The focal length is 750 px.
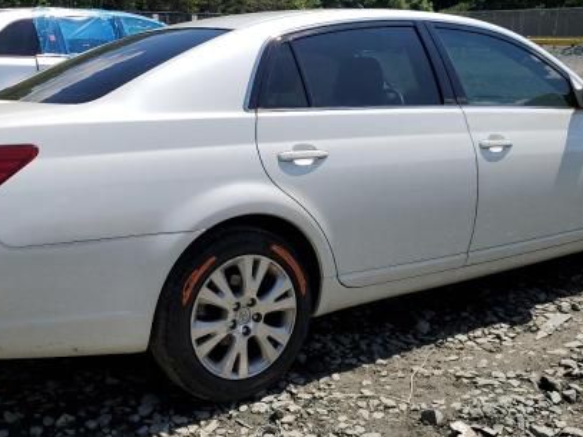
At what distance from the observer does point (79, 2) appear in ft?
158

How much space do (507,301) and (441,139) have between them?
1310 mm

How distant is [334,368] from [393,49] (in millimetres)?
1655

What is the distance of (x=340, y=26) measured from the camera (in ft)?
12.2

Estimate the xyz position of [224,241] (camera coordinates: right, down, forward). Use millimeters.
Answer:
(-279, 95, 3085)

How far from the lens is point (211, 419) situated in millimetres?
3173

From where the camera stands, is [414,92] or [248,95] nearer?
[248,95]

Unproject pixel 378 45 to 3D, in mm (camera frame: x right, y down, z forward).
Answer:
(444, -884, 3835)

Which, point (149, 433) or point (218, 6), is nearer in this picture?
point (149, 433)

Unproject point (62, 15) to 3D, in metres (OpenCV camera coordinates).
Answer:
(-2.39, -2.12, 7.71)

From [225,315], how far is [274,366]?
0.37 meters

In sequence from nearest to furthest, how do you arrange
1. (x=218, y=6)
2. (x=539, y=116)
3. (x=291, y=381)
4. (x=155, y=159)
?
(x=155, y=159) < (x=291, y=381) < (x=539, y=116) < (x=218, y=6)

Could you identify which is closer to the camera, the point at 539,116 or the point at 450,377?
the point at 450,377

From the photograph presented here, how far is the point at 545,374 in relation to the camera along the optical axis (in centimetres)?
361

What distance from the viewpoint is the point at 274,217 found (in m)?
3.23

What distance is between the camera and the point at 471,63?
4.16 m

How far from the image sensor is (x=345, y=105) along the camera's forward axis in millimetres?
3551

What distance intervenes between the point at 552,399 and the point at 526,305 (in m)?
1.16

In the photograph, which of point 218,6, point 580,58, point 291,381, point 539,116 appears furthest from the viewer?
point 218,6

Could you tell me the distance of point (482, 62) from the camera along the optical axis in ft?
13.9

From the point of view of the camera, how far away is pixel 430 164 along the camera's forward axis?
3.72 m

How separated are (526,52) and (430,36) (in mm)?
810

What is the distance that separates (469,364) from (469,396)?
0.34 m
